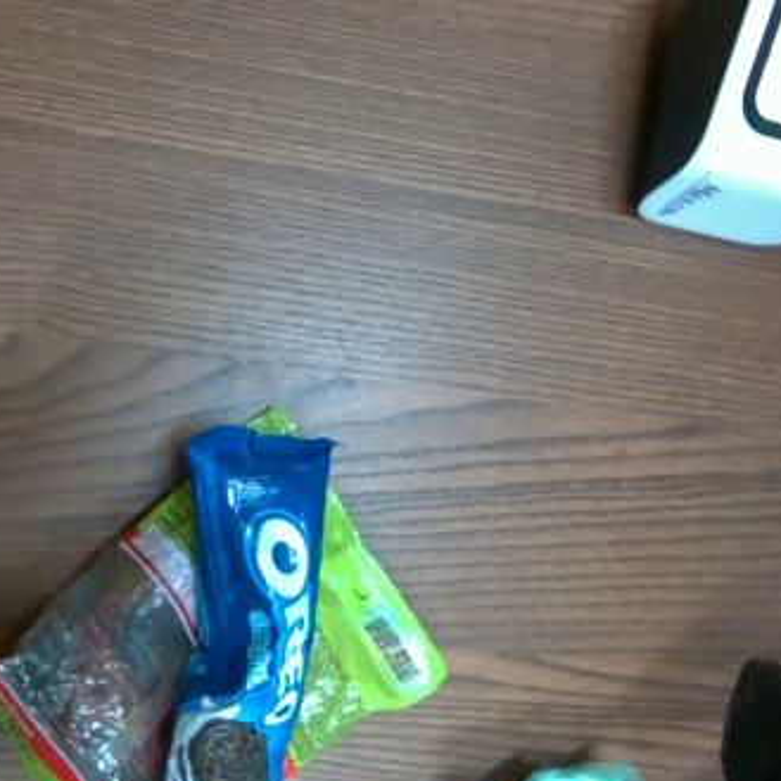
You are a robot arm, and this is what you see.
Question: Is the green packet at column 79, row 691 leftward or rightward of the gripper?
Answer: Easy: left.

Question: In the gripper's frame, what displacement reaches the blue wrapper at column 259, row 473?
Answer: The gripper should go 0.018 m to the left, 0.069 m down and 0.180 m forward.

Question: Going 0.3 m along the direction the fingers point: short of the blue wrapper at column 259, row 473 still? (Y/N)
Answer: N.

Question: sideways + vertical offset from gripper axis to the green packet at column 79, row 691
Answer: To line the gripper up with the green packet at column 79, row 691 in its own frame, it should move 0.087 m to the left and 0.147 m down.

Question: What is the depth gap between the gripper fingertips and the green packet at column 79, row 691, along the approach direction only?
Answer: Around 0.148 m forward.

